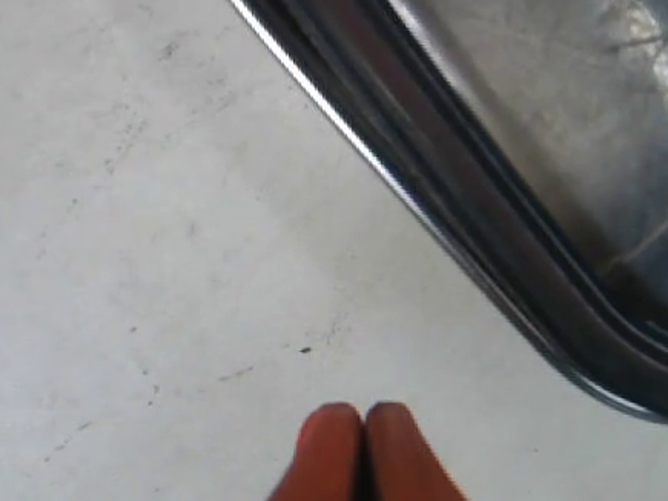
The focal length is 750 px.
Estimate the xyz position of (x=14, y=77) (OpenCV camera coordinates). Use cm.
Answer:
(-7.2, -3.9, 17.6)

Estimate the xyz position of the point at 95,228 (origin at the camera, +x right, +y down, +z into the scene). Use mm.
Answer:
(-56, -5, 180)

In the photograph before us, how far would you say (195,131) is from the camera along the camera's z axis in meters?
0.179

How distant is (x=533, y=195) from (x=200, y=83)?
8.3 centimetres

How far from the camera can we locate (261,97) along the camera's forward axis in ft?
0.587

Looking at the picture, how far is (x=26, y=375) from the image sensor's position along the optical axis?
0.602 ft

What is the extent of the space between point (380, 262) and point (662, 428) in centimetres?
8.5

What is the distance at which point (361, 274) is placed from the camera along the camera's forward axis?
185 millimetres

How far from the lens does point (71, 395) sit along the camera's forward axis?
0.605 feet

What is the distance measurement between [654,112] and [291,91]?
0.286ft

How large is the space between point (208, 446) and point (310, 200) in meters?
0.066

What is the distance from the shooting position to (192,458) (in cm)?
18.8

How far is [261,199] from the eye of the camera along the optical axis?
0.595ft

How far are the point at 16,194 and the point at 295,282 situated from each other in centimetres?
6.8

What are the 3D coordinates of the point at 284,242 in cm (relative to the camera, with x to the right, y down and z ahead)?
(-1.2, -0.2, 18.3)

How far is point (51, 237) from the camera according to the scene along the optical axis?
0.180 meters

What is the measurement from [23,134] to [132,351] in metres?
0.056

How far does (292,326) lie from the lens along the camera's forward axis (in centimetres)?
18.5
